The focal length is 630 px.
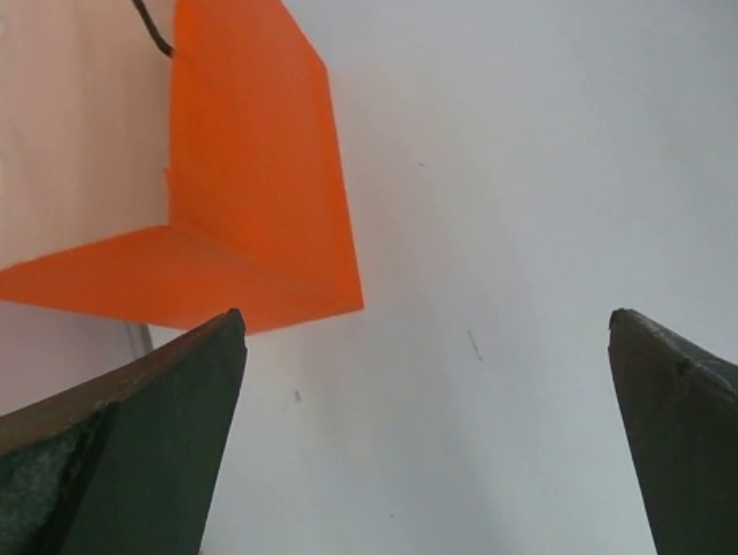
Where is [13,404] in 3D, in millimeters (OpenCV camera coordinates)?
(-228, 81, 433)

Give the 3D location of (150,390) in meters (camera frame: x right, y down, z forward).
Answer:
(-0.034, 0.018, 0.104)

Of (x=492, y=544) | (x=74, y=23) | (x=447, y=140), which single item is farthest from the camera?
(x=447, y=140)

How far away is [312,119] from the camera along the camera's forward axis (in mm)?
442

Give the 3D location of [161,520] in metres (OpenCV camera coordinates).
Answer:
(-0.034, 0.040, 0.109)

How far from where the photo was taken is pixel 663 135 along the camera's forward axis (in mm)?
441

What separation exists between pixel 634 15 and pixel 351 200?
265 millimetres

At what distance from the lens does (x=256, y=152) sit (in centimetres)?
31.8

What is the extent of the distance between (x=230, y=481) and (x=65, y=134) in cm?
27.2

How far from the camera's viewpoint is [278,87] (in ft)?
1.228

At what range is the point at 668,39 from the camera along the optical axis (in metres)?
0.450

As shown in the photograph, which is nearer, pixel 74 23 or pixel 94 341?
pixel 74 23

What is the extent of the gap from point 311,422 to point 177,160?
287 millimetres

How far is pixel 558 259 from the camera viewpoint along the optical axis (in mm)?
449

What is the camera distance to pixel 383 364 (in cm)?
47.2

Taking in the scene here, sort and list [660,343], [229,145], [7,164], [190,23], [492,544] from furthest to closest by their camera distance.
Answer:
[492,544] > [7,164] > [229,145] > [190,23] > [660,343]

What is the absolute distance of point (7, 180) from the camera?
319mm

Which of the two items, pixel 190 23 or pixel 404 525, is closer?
pixel 190 23

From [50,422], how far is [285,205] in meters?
0.267

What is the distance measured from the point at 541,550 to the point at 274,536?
0.191 meters

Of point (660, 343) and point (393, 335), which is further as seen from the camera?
point (393, 335)

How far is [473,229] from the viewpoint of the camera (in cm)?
46.9

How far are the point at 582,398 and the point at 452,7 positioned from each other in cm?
32.5
